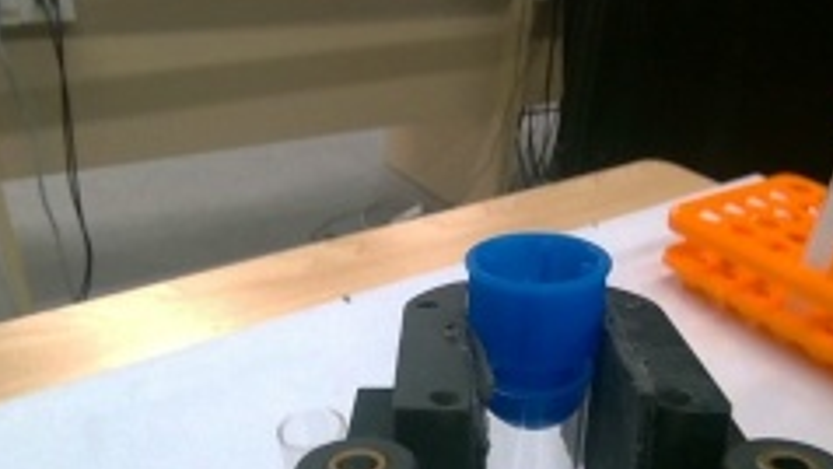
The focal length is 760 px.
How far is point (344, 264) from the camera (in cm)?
49.8
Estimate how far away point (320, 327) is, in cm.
39.9
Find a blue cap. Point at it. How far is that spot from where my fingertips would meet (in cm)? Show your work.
Where the fingertips would meet: at (516, 383), depth ≈ 11.2 cm
Blue cap: at (512, 288), depth ≈ 9.4 cm
Forward = object depth - fingertip depth = 9.4 - 11.2 = -1.8 cm
Right of the fingertips ≈ -0.2 cm
Down from the fingertips ≈ -1.3 cm
Straight-line distance = sqrt(forward^2 + right^2 + down^2) = sqrt((-1.8)^2 + (-0.2)^2 + (-1.3)^2) = 2.2 cm
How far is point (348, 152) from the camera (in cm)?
244.7
